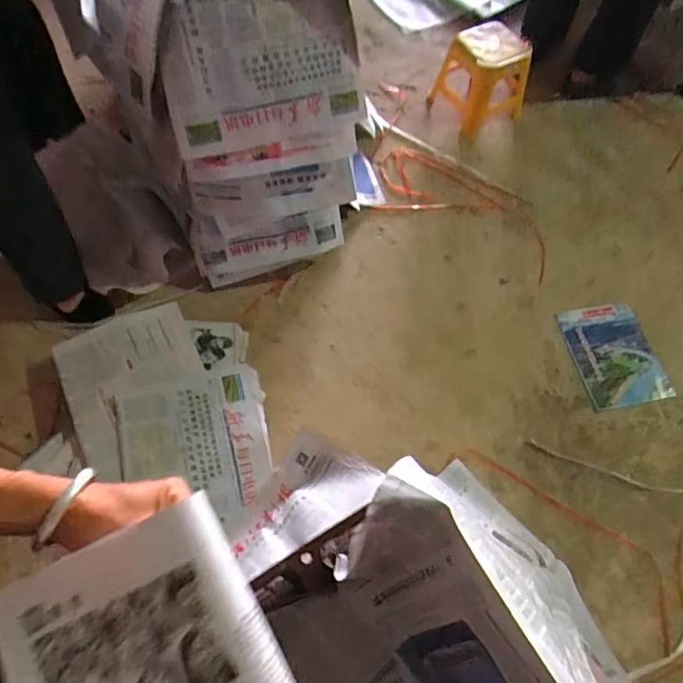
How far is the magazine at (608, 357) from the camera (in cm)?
128.1
